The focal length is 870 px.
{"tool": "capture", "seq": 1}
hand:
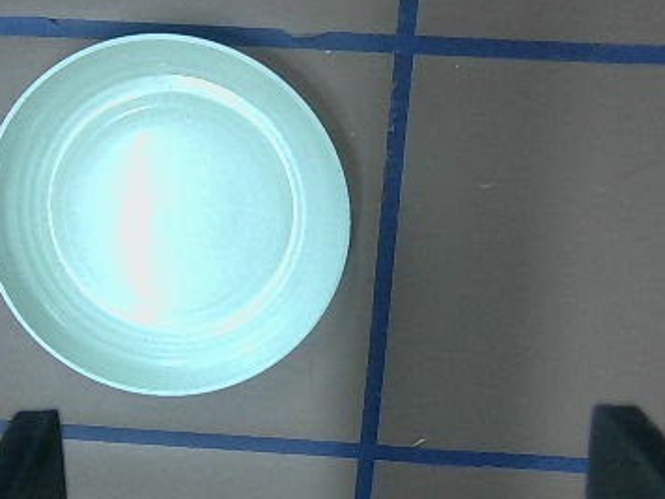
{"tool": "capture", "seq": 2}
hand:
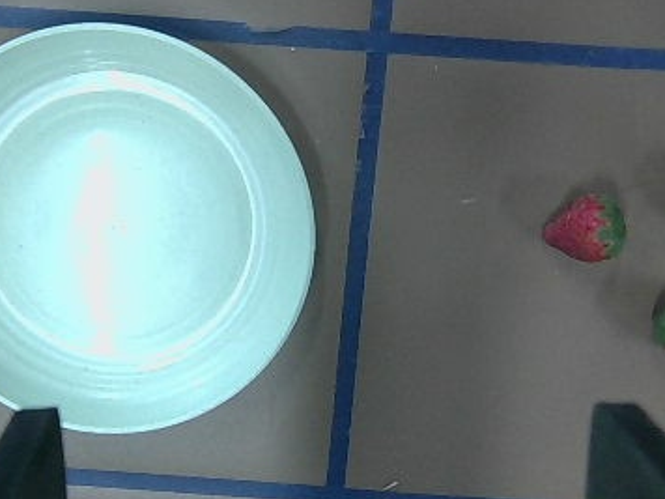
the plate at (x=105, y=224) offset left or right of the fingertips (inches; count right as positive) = -4
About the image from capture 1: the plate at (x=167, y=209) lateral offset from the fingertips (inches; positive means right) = -3
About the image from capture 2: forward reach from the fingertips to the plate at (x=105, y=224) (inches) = 11
